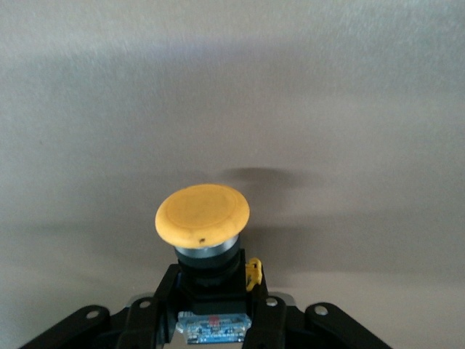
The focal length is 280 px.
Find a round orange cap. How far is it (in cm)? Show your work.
Pixel: (203, 215)
Endpoints: (154, 223), (249, 208)
Size in pixels = sqrt((249 - 154)**2 + (223 - 208)**2) = 96 px
Physical size ~ 4.0 cm
Distance = focal length * physical size / size in pixels = 280 * 4.0 / 96 = 11.7 cm
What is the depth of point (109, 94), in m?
0.140
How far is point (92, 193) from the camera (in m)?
0.165
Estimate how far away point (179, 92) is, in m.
0.136
